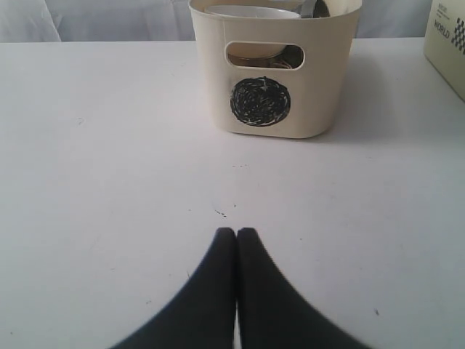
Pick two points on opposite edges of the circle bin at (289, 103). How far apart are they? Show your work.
Actual size ≈ 15.1 cm
Edges: (202, 69), (345, 69)
Size in the image = 345 − 202 = 143 px
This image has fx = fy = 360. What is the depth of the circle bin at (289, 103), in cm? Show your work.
Depth = focal length × actual size / size in the image = 360 × 15.1 / 143 = 38.0 cm
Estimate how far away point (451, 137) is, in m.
0.413
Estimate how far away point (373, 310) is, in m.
0.256
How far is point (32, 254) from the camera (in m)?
0.307
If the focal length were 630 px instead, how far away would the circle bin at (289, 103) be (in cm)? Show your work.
Depth = focal length × actual size / size in the image = 630 × 15.1 / 143 = 66.5 cm
